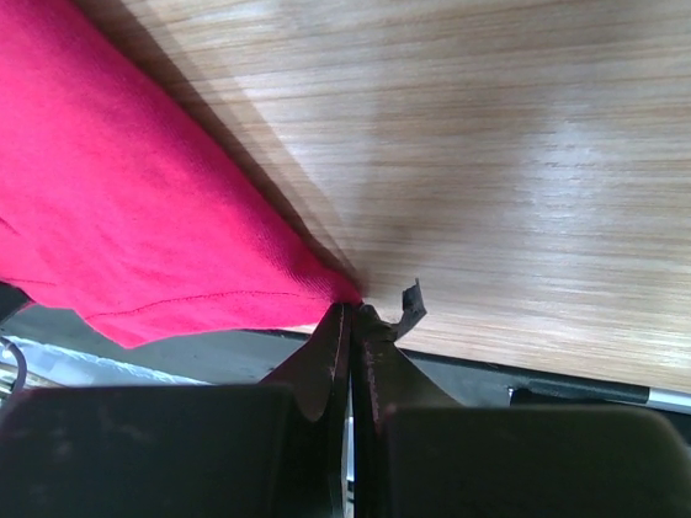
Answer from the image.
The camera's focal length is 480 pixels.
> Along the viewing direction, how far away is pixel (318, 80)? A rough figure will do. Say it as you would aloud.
Three inches
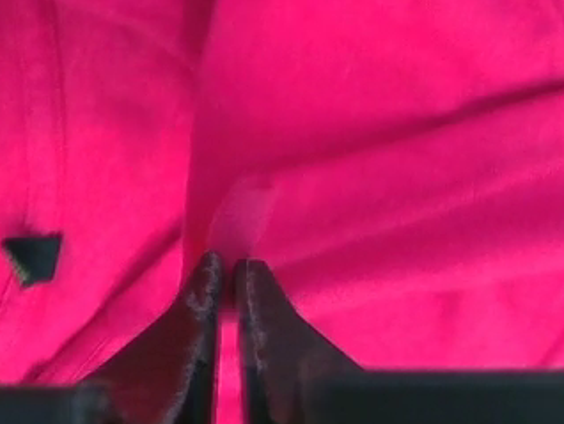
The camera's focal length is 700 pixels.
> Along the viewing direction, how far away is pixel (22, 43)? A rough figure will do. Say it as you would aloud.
Seven inches
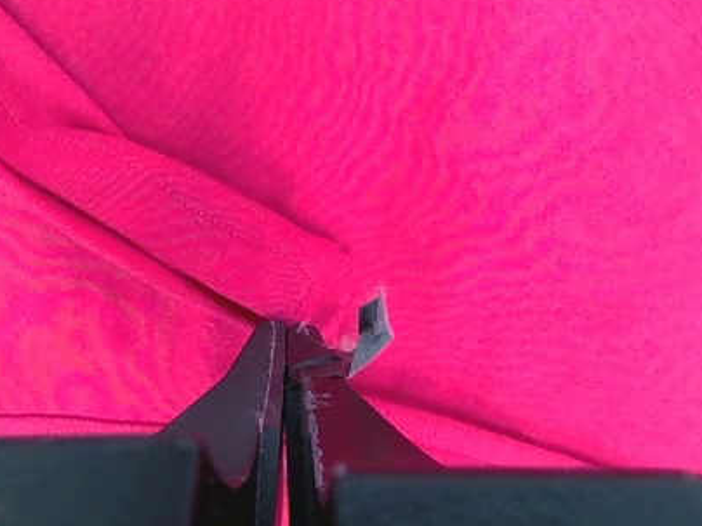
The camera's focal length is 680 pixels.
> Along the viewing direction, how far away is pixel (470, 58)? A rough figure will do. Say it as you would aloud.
Six inches
